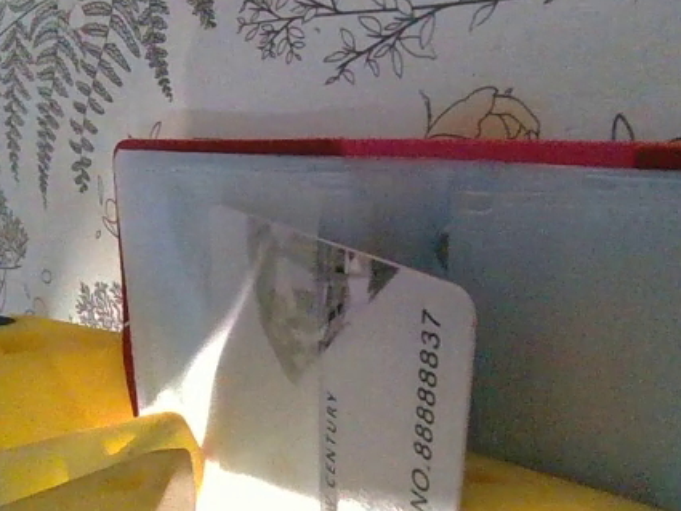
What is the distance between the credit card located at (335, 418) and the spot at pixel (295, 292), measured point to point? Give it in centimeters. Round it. approx 2 centimeters
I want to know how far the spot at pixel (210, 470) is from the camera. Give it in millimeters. 114 millimeters or so.
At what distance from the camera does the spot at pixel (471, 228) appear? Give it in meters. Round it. Roughly 0.08 meters from the viewpoint.
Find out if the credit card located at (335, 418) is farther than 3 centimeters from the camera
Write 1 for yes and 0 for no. 1
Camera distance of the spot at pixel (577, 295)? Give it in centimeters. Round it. About 8 centimeters from the camera.
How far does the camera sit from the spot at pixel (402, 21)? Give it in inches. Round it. Somewhere near 4 inches.
